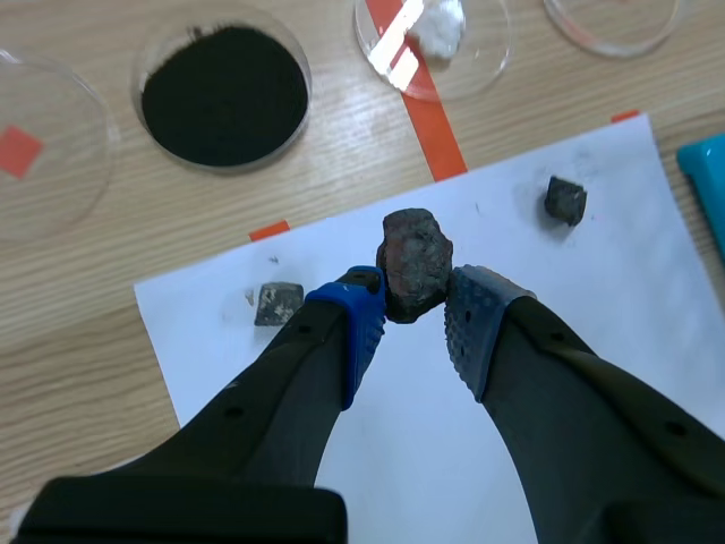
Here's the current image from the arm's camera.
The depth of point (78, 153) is 8.5 inches.
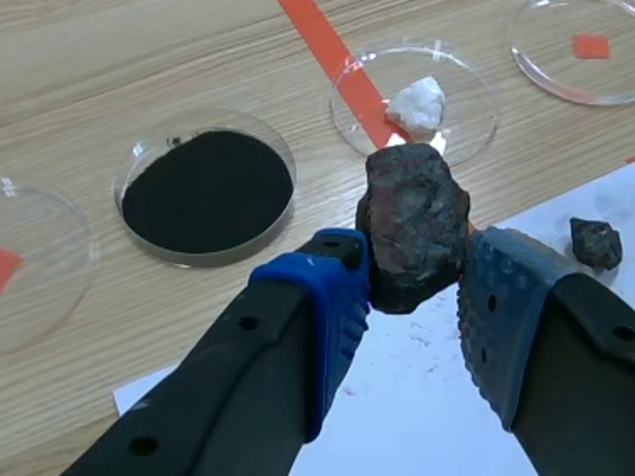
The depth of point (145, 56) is 15.0 inches.
